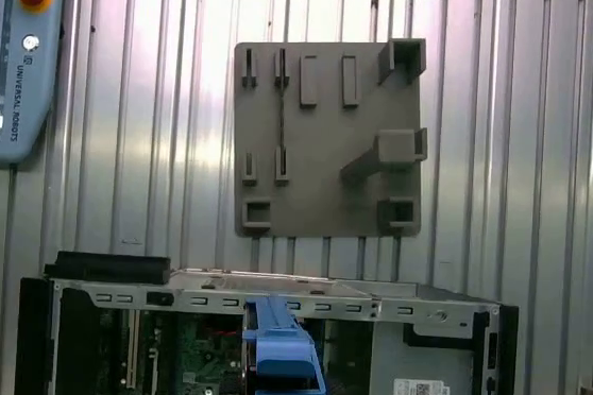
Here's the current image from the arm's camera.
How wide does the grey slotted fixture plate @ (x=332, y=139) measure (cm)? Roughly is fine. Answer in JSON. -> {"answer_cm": 20}
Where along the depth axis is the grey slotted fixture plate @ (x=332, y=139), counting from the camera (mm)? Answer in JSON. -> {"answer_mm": 466}
